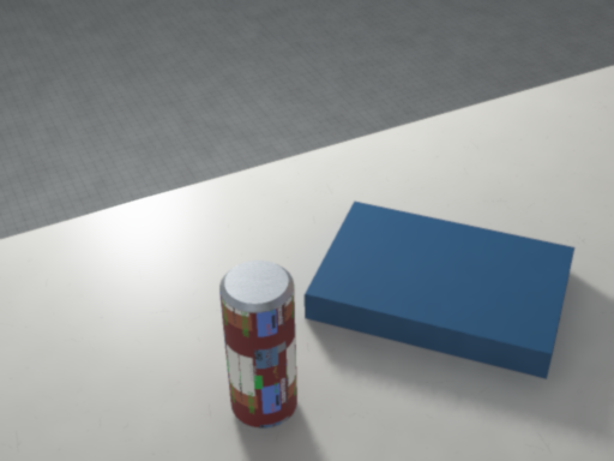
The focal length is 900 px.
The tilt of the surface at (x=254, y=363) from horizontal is 90 degrees.
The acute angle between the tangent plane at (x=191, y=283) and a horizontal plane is 0 degrees.
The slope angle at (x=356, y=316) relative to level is 90 degrees.
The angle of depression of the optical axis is 39 degrees.
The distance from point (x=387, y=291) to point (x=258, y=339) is 0.18 meters.
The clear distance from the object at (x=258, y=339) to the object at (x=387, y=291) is 0.08 meters.
